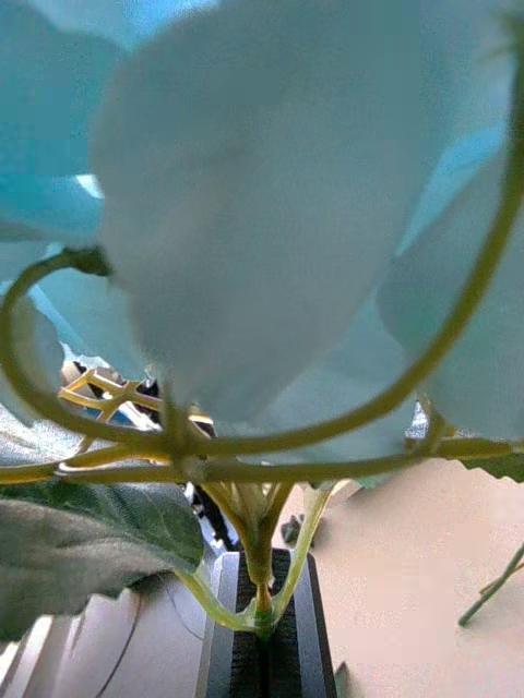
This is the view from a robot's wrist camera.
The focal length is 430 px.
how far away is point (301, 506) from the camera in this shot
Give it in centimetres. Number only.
69.4
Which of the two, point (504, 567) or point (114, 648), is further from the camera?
point (114, 648)
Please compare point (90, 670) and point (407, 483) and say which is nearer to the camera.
point (407, 483)
